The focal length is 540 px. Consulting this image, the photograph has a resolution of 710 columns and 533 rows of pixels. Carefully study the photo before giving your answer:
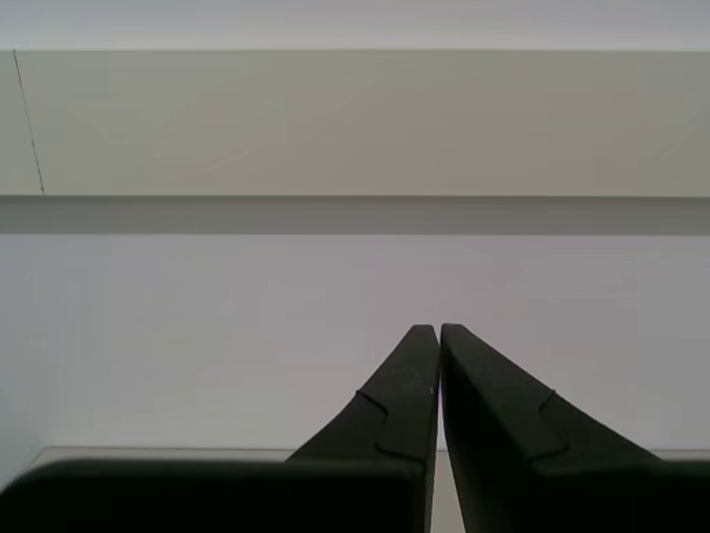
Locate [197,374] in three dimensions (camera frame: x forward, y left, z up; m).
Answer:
(0.573, 0.164, -0.112)

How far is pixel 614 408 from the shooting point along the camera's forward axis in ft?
1.884

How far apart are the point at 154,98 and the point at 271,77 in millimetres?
97

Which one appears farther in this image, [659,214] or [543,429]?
[659,214]

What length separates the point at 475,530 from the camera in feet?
0.259

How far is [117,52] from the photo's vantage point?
1.416 feet

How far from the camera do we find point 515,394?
0.237 feet

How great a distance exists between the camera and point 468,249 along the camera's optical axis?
20.64 inches

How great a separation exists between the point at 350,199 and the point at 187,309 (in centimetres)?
20.0

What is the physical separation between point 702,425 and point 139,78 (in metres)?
0.666

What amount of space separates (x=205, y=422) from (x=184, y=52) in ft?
1.219

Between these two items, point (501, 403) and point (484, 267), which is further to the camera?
point (484, 267)

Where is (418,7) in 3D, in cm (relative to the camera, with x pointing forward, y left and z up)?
(44.5, -5.3, 21.7)

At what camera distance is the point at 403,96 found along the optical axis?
0.435 meters

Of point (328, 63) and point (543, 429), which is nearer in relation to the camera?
point (543, 429)

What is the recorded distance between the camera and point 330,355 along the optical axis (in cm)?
56.2

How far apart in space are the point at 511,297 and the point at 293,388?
24.6 centimetres

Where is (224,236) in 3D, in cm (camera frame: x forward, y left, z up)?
(52.9, 12.5, 2.9)

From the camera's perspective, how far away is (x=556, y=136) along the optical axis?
443mm

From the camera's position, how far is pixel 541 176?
45.4 cm

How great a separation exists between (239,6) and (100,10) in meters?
0.114
